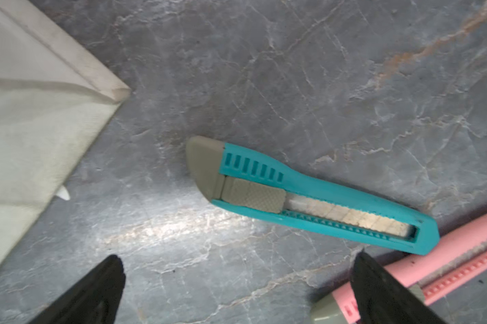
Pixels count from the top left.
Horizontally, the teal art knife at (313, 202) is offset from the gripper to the right.
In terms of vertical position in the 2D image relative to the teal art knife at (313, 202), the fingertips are further down.
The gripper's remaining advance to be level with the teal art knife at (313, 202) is 5 centimetres.
